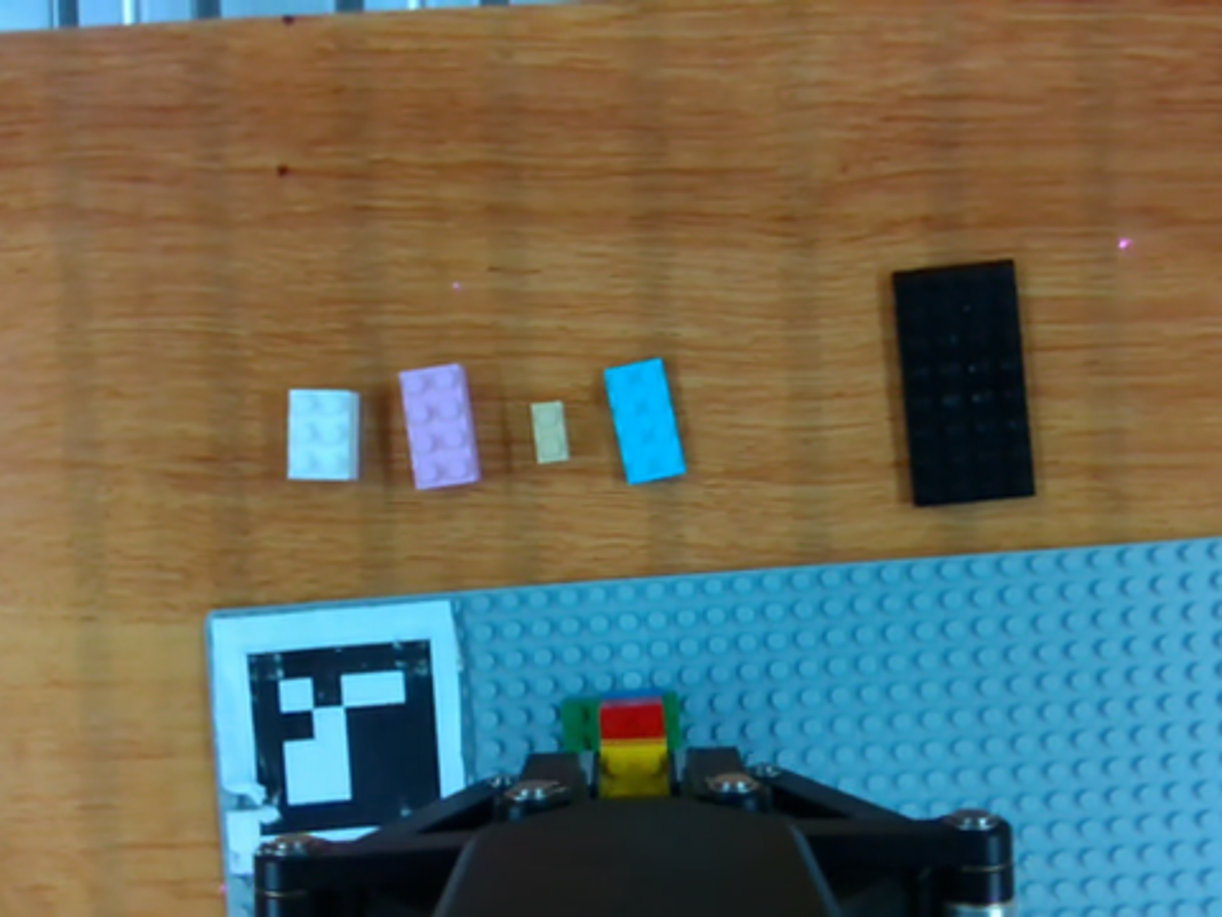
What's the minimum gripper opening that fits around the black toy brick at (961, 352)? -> roughly 3.1 cm
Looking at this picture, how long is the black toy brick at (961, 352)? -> roughly 6.3 cm
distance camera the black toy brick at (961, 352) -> roughly 30.8 cm
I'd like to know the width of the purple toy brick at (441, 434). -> roughly 1.7 cm
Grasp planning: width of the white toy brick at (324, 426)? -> roughly 1.8 cm
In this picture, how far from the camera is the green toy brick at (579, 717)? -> roughly 30.9 cm
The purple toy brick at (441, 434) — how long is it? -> roughly 3.2 cm
